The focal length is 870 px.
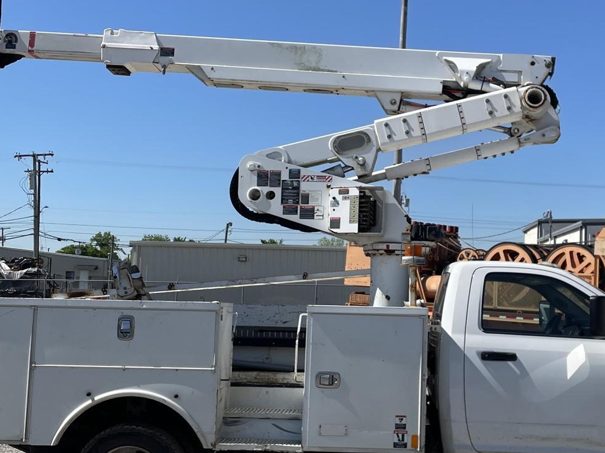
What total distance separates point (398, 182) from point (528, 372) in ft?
7.22

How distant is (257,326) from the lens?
696 cm

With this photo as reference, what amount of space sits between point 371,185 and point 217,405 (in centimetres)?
225

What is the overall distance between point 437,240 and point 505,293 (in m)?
1.46

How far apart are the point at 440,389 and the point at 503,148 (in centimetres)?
248

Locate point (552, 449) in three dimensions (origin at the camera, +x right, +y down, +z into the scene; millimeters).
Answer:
(1788, 1601, 6107)

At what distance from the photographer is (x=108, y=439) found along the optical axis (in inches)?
248

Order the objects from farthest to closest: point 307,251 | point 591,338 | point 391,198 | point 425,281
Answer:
point 307,251 > point 425,281 > point 391,198 > point 591,338

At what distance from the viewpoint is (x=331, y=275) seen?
751 centimetres

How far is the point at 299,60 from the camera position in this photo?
7.70 metres

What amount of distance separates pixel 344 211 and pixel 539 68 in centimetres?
218

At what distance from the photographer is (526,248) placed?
17026mm

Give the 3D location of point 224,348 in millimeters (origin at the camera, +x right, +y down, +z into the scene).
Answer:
(-565, 898, 6446)

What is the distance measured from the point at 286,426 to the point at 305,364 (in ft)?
1.66

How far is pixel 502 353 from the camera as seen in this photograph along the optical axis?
6194mm

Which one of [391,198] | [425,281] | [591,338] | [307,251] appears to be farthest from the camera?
[307,251]

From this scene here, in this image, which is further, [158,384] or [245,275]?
[245,275]

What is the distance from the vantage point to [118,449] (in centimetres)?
632

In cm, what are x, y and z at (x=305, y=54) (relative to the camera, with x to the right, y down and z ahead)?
(4, -150, 770)

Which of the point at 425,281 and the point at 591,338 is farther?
the point at 425,281

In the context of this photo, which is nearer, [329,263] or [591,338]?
[591,338]

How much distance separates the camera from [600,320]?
5.97 meters

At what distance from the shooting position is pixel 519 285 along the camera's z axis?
6.39 m
